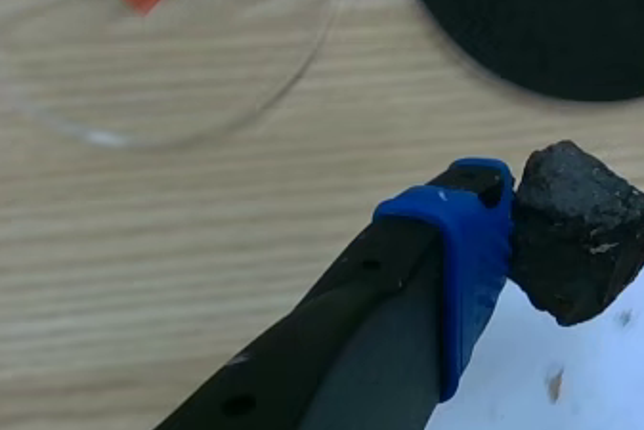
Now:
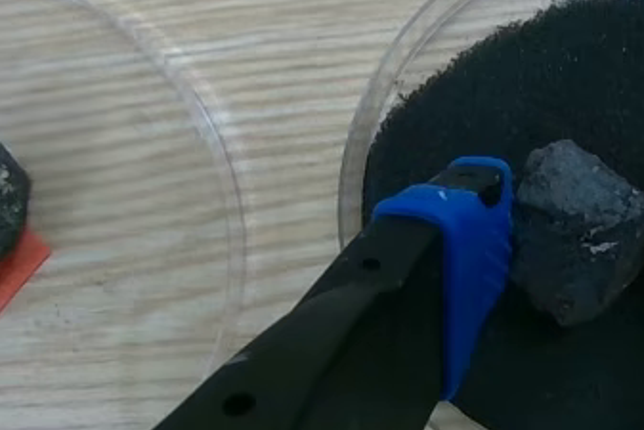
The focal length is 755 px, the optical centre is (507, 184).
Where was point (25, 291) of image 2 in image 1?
out of view
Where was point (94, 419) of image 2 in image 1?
[229, 75]
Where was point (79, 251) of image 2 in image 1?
out of view
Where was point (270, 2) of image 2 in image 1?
out of view
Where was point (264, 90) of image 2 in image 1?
out of view
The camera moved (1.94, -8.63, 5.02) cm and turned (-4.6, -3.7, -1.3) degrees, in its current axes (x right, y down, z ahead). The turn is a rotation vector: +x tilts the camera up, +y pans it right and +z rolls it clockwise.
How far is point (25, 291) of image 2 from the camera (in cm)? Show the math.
Match in image 1: out of view, so can't triangulate
Estimated depth: about 13.5 cm
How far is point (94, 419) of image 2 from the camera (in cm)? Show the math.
Match in image 1: (229, 75)
Lens distortion: small
With the camera's turn undone = (229, 75) rotated by (4.6, 3.7, 1.3) degrees = (283, 10)
Disparity in y = 10 - 419 = -409 px
Pixels from centre = 10 - 184 = -174 px
Depth = (focal length * move down - pixels from centre * move ahead) / disparity = (755 * (-8.63) - (-174) * 5.02) / (-409) = (-6515.65 - (-873.48)) / (-409) = -5642.17 / (-409) = 13.8 cm
